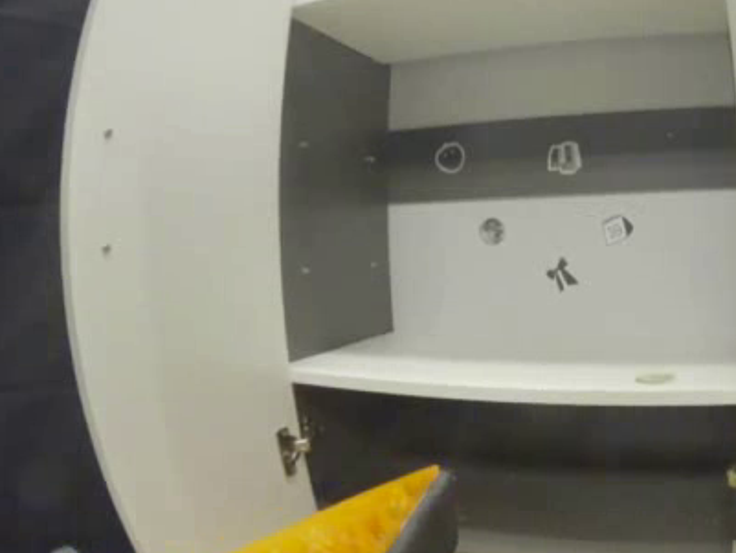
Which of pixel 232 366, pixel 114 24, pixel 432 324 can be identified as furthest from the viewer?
pixel 432 324

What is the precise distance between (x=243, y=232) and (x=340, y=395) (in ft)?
0.926

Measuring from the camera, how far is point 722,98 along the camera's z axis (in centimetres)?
59.9

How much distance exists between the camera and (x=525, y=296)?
77.5 cm

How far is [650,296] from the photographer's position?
2.232 feet

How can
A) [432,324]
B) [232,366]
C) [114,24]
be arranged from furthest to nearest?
[432,324]
[232,366]
[114,24]

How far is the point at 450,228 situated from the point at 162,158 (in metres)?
0.455

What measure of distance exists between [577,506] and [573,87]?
2.012ft

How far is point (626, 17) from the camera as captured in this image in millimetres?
577

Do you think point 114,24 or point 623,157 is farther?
point 623,157

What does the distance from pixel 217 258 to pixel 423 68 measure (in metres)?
0.470

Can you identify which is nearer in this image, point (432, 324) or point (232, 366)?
point (232, 366)

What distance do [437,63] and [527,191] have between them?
0.259 m

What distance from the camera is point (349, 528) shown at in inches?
4.87

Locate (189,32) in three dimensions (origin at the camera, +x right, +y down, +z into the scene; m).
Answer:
(-0.182, -0.241, 0.488)

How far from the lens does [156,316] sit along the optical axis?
491 mm

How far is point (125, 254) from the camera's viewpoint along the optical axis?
459mm

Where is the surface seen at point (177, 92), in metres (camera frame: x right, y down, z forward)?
(-0.182, -0.175, 0.489)

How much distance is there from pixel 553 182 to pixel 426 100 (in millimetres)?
239

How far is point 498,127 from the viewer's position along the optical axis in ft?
2.520

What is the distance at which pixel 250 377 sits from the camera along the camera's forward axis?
0.602 meters

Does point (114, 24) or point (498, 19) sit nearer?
point (114, 24)

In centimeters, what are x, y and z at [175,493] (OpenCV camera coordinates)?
(-19.2, 21.7, 49.1)
